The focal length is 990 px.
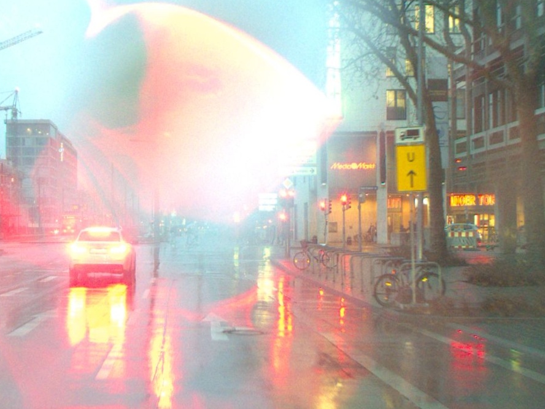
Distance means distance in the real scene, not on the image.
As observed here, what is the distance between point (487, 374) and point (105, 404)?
41.2ft

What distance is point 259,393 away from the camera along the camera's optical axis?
50878 mm

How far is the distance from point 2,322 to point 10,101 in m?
10.7

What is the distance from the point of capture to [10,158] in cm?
5003

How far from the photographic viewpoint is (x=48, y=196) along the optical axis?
50.5 m

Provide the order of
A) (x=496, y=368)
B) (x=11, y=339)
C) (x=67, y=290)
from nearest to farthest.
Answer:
(x=496, y=368)
(x=67, y=290)
(x=11, y=339)

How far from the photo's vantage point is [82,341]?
2856cm

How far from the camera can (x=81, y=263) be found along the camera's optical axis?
93.9ft

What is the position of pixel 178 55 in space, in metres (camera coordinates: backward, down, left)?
(-50.63, -7.23, 4.79)

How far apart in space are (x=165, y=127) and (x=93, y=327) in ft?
76.9

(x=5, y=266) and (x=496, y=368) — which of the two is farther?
(x=5, y=266)

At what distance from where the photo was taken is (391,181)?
2009 centimetres

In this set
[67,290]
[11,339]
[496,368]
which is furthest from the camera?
[11,339]

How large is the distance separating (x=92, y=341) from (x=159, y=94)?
2415cm

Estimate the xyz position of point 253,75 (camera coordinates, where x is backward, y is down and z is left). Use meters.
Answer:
(-51.07, -6.30, 0.99)

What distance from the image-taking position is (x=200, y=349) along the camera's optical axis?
50.9m

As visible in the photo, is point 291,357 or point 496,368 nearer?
point 496,368

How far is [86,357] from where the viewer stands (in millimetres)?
28254

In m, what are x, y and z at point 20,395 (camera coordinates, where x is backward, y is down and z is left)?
(-49.49, 9.23, 12.76)

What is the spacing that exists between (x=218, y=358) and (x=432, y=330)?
105 feet

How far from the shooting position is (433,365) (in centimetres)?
1998

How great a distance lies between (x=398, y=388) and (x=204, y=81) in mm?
33137

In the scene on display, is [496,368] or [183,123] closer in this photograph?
[496,368]
